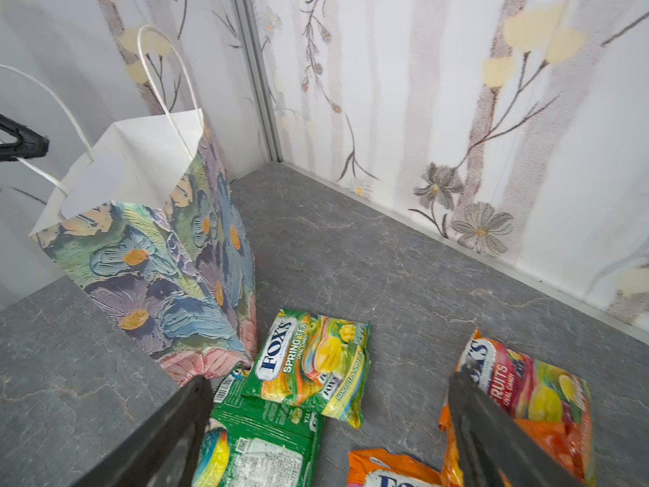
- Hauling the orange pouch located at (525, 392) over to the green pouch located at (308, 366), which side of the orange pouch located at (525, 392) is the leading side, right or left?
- Left
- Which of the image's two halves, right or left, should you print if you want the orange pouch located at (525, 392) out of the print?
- Left
